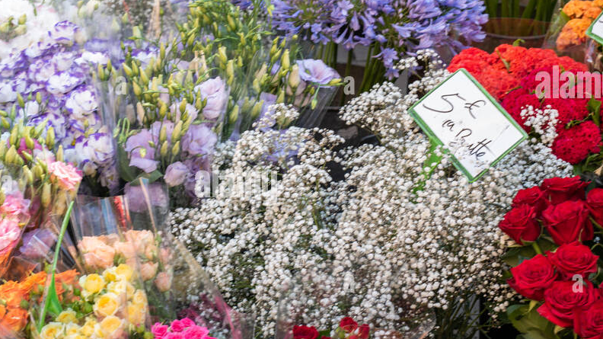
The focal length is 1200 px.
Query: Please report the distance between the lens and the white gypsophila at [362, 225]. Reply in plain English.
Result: 1.76 m, roughly.
